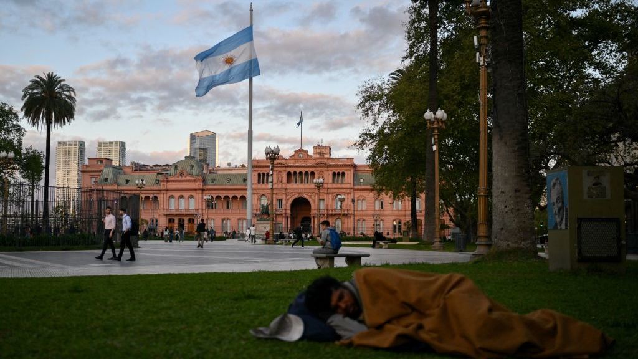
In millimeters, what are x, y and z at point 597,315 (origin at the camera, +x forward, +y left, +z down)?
(6191, -2718, 1321)

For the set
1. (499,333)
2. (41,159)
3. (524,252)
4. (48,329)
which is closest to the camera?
(499,333)

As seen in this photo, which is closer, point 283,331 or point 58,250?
point 283,331

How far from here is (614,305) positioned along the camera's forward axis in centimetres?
689

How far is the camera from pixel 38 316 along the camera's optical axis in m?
5.98

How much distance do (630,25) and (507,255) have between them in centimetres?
1862

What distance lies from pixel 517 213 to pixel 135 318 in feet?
30.2

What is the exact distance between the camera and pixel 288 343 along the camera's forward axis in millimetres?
4707

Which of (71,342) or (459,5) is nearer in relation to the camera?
(71,342)

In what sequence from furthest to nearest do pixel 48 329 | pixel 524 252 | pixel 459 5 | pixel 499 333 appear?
pixel 459 5 > pixel 524 252 > pixel 48 329 > pixel 499 333

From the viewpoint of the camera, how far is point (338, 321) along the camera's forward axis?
474cm

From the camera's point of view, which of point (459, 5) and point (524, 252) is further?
point (459, 5)

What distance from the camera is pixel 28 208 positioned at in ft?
83.0

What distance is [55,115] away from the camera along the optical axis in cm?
4447

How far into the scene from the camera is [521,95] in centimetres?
1334

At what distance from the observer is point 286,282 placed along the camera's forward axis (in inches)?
370

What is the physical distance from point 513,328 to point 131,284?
6.38 m

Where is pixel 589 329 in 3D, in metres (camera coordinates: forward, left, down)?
(4.43, -1.89, 1.05)

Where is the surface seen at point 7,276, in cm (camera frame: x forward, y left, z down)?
(1119, 548, 171)

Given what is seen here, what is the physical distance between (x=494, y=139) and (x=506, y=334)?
9917mm

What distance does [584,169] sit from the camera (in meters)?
10.3

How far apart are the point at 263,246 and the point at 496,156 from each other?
22.2 m

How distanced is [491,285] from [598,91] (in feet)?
39.6
